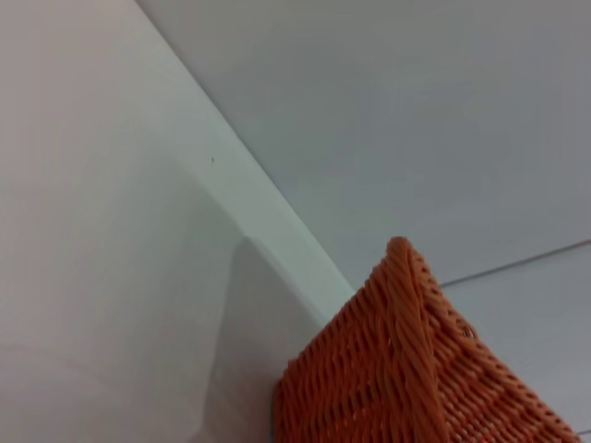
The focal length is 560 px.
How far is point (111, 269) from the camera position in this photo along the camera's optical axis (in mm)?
208

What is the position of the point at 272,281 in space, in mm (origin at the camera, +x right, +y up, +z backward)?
(-10, -36, -346)

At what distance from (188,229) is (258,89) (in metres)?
0.12

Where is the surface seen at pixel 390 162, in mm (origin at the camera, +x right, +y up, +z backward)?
(70, 43, -394)

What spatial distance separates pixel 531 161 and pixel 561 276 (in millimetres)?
157

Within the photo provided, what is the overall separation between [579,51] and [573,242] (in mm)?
189

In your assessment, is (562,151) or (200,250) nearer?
(200,250)

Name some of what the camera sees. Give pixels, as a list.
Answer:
- orange basket (407, 369)

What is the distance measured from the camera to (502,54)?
0.34m

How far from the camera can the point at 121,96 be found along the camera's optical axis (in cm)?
25.6

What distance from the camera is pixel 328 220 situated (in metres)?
0.44

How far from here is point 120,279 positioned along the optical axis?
21.2 centimetres

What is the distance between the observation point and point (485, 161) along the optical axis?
0.40m

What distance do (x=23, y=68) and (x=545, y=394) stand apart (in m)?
0.67

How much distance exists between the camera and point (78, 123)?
8.66 inches

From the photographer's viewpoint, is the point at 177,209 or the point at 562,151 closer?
the point at 177,209

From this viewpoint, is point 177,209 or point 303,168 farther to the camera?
point 303,168

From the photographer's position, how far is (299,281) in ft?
1.28
